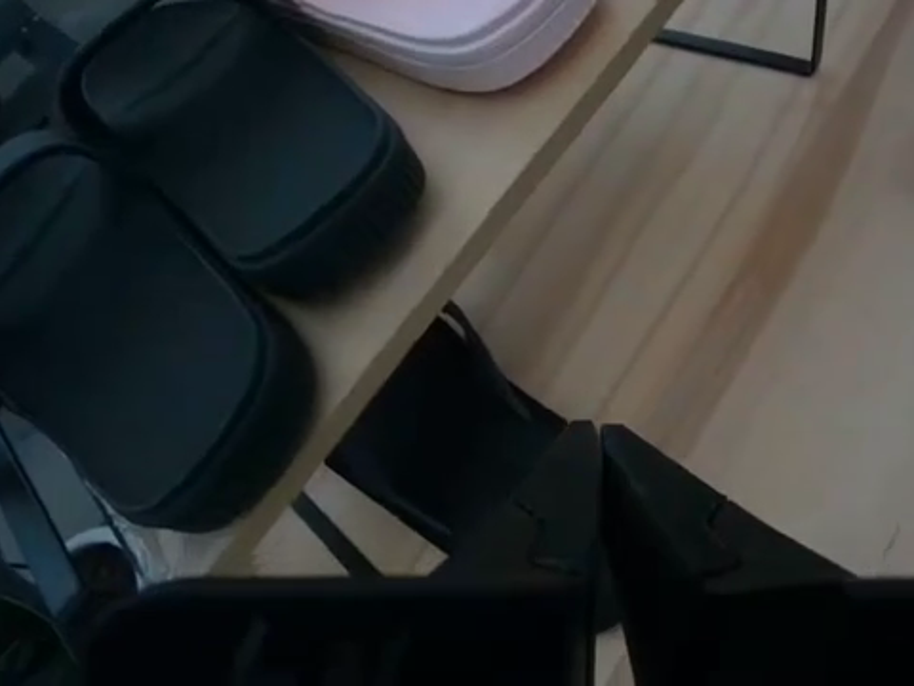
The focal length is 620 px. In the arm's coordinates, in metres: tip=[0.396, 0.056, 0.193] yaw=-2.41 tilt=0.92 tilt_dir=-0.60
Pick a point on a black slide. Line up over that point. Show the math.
Black slide: at (145, 361)
Spot straight below the gripper: (699, 608)
Error right in the image ≈ -0.155 m
Error up in the image ≈ 0.059 m
Image right, in the arm's axes = (cos(yaw), sin(yaw)) = (cos(-2.41), sin(-2.41)) = (-0.744, -0.668)
Image up, in the arm's axes = (-sin(yaw), cos(yaw)) = (0.668, -0.744)
Move = error right × image right + error up × image up = -0.155 × (-0.744, -0.668) + 0.059 × (0.668, -0.744) = (0.155, 0.060) m
Target = tip + move = (0.396, 0.056) + (0.155, 0.060) = (0.551, 0.116) m
Length of the move = √(0.155² + 0.060²) = 0.166 m
Already lined up (within 0.02 m)? 0.166 ≥ 0.02, so no
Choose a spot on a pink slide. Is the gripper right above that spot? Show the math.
Pink slide: at (463, 44)
Spot straight below the gripper: (699, 608)
Error right in the image ≈ -0.044 m
Error up in the image ≈ 0.160 m
Image right, in the arm's axes = (cos(yaw), sin(yaw)) = (cos(-2.41), sin(-2.41)) = (-0.744, -0.668)
Image up, in the arm's axes = (-sin(yaw), cos(yaw)) = (0.668, -0.744)
Move = error right × image right + error up × image up = -0.044 × (-0.744, -0.668) + 0.160 × (0.668, -0.744) = (0.140, -0.090) m
Target = tip + move = (0.396, 0.056) + (0.140, -0.090) = (0.536, -0.034) m
Length of the move = √(0.140² + (-0.090)²) = 0.166 m
Lined up (within 0.02 m)? 0.166 ≥ 0.02, so no
